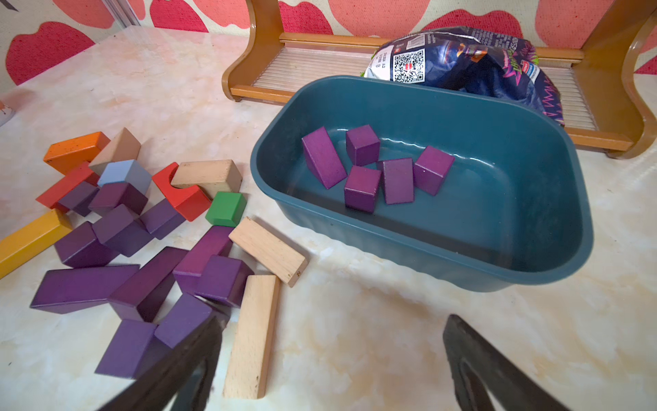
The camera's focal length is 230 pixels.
1. how far forward along the approach axis is the red arch block at pixel (184, 199) relative to the finger tips
Answer in cm. No need to be exact. Reply in plain English.
Looks like 14 cm.
2. how far forward along the approach axis is the orange block at pixel (74, 149) relative to the finger tips
Answer in cm. No need to be exact. Reply in plain English.
Looks like 21 cm.
3. how far forward along the approach axis is the snack bag at pixel (480, 67) relative to the finger tips
Answer in cm. No need to be exact. Reply in plain English.
Looks like 20 cm.
4. how far forward along the approach axis is the light blue block at pixel (125, 173) relative to the finger tips
Answer in cm. No need to be exact. Reply in plain English.
Looks like 17 cm.
5. how far forward along the approach axis is the green block at pixel (227, 209) relative to the finger tips
Answer in cm. No need to be exact. Reply in plain English.
Looks like 14 cm.
6. how far forward along the approach axis is the loose purple bricks at pixel (85, 287) relative to the finger tips
Answer in cm. No need to be exact. Reply in plain English.
Looks like 8 cm.
